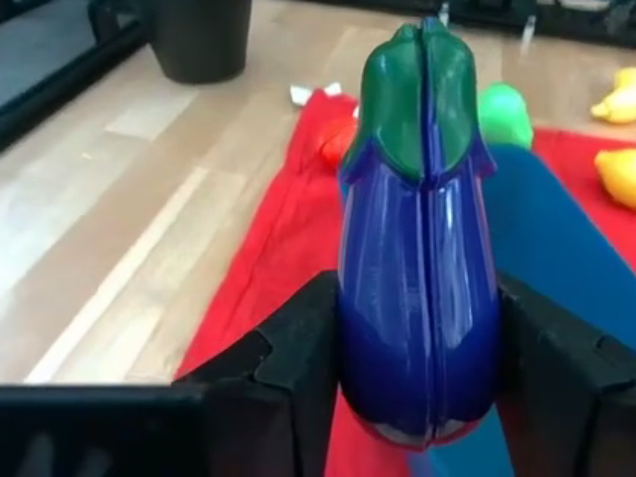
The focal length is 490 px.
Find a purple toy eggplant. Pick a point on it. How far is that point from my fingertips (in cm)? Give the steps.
Where the fingertips would meet: pixel (414, 295), depth ≈ 11.0 cm
Purple toy eggplant: pixel (420, 297), depth ≈ 8.3 cm
Ahead = object depth − fingertip depth = 8.3 − 11.0 = -2.7 cm
Right of the fingertips ≈ -0.1 cm
Down from the fingertips ≈ -0.4 cm
Total distance = √(ahead² + right² + down²) = √((-2.7)² + (-0.1)² + (-0.4)²) = 2.7 cm
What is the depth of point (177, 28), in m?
0.419
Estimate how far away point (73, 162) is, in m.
0.367
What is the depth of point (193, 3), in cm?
40.4
